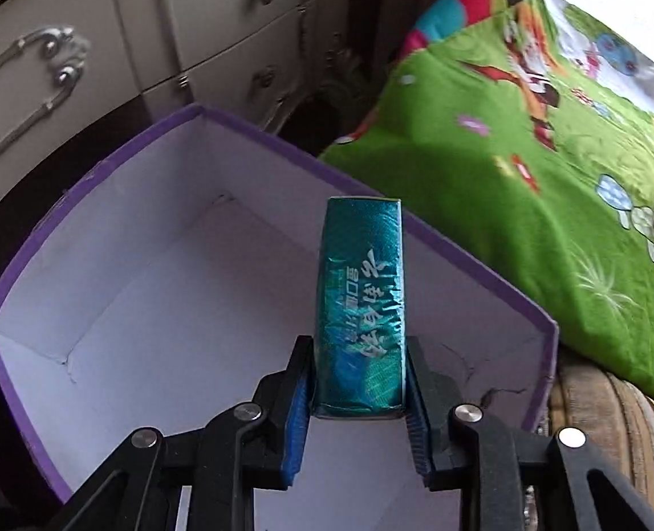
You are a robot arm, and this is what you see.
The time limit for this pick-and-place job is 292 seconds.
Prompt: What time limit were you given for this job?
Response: 292 seconds

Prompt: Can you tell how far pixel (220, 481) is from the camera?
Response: I'd estimate 5.7 cm.

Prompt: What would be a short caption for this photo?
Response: Gripper holding a teal box over a purple-edged bin

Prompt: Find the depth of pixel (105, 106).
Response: I'd say 24.2 cm.

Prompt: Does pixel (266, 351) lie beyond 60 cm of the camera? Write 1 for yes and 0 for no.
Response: 0

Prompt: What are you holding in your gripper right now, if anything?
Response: A shiny teal box with silvery writing on it.

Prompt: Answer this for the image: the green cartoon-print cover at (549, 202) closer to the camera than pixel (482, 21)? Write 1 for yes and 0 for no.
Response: 1

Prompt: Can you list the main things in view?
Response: Small teal box, purple-rimmed bin, cartoon-print fabric, drawers with metal handles, striped brown fabric, gripper

